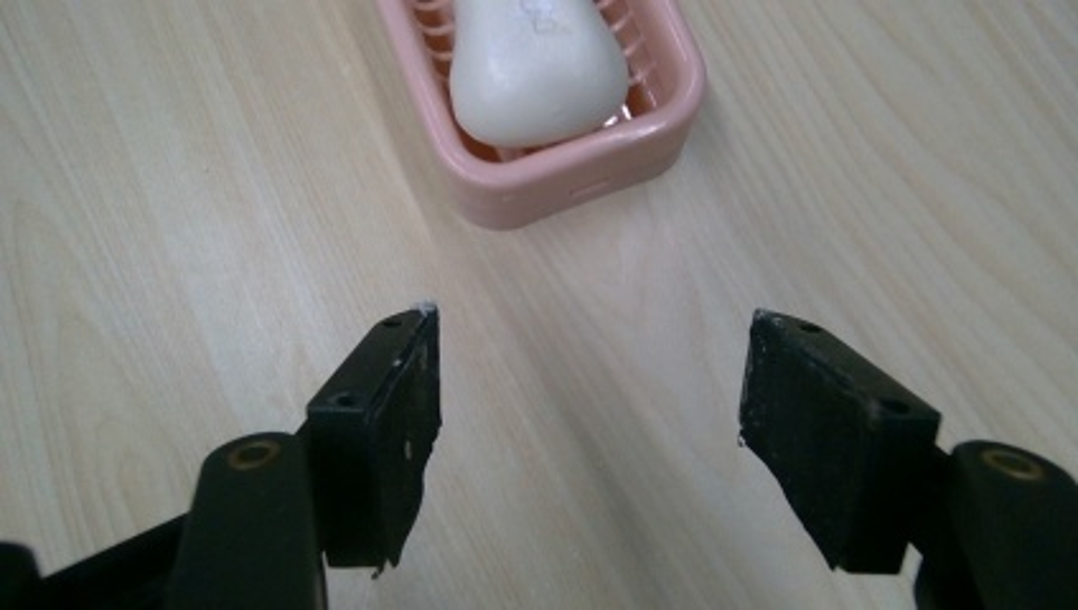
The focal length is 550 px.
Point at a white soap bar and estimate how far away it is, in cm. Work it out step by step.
Position in the image: (540, 69)
Edge pixels: (451, 73), (626, 73)
Size in pixels = 626 - 451 = 175 px
True size ≈ 4.9 cm
Distance = focal length * true size / size in pixels = 550 * 4.9 / 175 = 15.4 cm
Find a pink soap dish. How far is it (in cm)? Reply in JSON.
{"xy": [514, 184], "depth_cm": 15.5}
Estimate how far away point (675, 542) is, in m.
0.170
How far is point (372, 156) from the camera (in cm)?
19.1
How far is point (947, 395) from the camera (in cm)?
17.8
